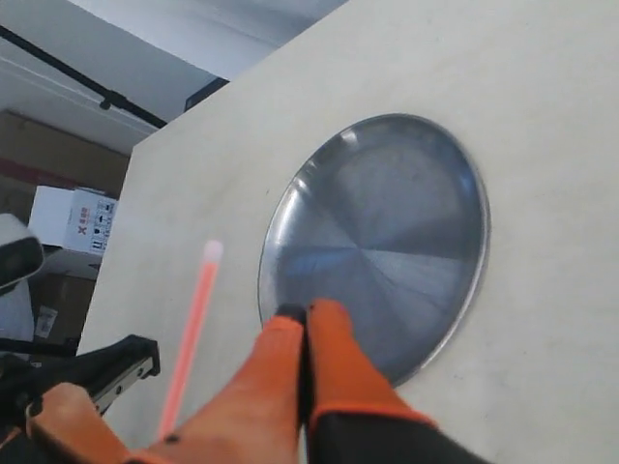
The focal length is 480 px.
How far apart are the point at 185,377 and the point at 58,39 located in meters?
1.199

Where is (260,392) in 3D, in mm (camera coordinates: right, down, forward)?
(-7, 29, 76)

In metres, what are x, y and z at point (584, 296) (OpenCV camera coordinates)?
(0.174, 0.053, 0.302)

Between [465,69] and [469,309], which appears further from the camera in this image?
[465,69]

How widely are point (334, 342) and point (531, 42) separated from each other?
387mm

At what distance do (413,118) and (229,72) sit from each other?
66.5 cm

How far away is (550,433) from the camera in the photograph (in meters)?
0.290

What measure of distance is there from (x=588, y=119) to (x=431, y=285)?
164 millimetres

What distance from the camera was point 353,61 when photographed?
57.1cm

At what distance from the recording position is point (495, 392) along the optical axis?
0.322 metres

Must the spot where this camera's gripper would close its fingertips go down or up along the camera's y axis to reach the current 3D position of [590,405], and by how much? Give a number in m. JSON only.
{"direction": "down", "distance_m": 0.081}

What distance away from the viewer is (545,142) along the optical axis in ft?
1.167

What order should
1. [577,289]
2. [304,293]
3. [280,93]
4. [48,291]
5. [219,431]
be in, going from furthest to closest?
[48,291]
[280,93]
[304,293]
[577,289]
[219,431]

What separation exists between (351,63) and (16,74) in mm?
1560

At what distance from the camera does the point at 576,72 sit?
35.6 centimetres

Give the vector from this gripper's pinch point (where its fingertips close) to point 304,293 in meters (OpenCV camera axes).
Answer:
(-0.003, 0.052, 0.371)

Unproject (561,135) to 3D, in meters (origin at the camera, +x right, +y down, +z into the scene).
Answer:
(0.184, -0.055, 0.349)

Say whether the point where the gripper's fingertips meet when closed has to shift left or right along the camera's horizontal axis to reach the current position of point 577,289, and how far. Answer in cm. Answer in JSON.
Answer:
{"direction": "right", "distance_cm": 17.2}

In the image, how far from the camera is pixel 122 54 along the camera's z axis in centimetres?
142.1

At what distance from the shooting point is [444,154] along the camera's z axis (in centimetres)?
41.2

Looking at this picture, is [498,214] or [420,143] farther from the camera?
[420,143]

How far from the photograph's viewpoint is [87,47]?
4.628 ft

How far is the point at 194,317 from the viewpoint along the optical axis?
63.9 centimetres

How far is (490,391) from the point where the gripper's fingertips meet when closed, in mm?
255

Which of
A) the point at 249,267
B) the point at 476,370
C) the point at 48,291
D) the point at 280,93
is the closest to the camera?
the point at 476,370

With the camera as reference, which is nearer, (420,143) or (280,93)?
(420,143)

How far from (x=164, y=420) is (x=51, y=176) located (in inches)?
62.01
